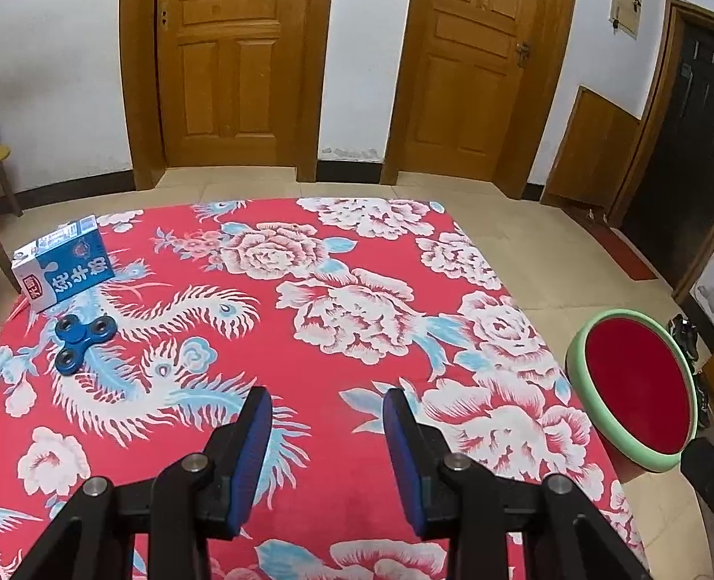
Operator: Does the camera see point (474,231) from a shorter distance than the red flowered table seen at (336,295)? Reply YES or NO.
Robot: NO
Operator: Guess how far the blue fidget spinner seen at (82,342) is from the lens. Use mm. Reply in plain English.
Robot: Measured from the camera, the blue fidget spinner seen at (82,342) is 235 mm away.
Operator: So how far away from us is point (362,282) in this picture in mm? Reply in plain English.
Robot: In this image, the depth of point (362,282) is roughly 353 mm.
